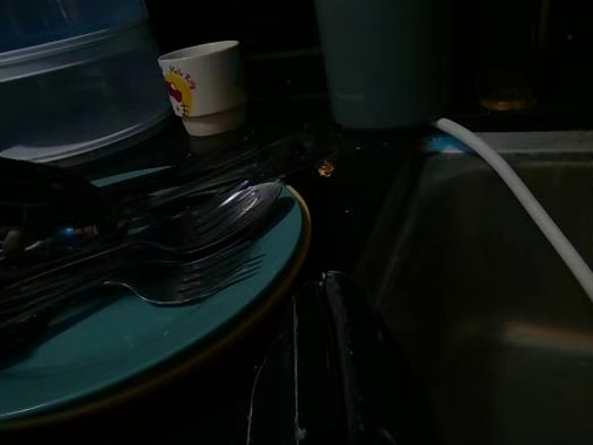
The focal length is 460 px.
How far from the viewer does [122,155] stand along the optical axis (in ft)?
1.545

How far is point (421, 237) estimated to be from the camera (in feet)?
1.108

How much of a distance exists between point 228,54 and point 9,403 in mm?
365

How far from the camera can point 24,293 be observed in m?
0.203

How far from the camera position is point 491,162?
14.58 inches

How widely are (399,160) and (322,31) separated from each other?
0.438 feet

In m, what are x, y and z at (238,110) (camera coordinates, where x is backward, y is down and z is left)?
(-0.465, -0.115, 0.059)

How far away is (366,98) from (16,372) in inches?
12.40

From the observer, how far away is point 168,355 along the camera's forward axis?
0.154 meters

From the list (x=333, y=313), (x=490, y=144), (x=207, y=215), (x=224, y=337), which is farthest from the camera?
(x=490, y=144)

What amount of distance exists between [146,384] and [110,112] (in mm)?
386

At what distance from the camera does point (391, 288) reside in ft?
0.907

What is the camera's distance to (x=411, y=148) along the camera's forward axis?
38.5 cm

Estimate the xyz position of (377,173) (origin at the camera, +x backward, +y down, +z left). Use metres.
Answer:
(-0.332, -0.036, -0.059)

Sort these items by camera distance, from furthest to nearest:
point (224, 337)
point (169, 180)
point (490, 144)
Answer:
point (490, 144) → point (169, 180) → point (224, 337)

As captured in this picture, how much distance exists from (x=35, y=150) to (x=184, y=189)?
0.281 m

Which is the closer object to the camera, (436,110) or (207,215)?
(207,215)

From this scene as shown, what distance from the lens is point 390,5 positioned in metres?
0.341

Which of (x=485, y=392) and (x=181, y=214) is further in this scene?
(x=485, y=392)

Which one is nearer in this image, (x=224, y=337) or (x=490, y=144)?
(x=224, y=337)

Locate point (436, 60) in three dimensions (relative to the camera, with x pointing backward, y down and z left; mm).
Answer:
(-368, -131, -113)

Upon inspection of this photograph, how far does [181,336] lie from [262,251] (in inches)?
2.40

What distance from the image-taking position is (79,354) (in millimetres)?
183
